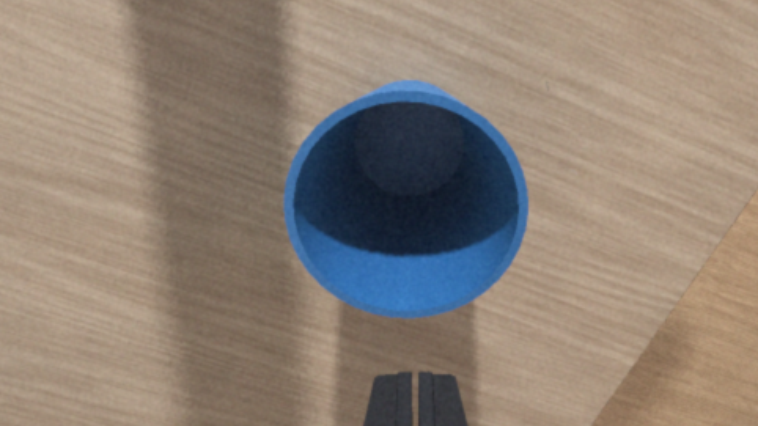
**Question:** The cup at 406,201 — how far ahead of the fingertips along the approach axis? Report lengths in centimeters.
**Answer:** 17.3

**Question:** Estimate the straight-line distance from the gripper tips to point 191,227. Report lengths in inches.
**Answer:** 8.6

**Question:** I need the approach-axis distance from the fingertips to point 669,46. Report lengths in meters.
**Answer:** 0.183

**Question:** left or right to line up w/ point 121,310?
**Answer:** left

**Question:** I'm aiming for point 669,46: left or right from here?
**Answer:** right

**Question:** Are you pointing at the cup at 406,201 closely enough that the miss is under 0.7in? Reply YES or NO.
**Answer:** NO

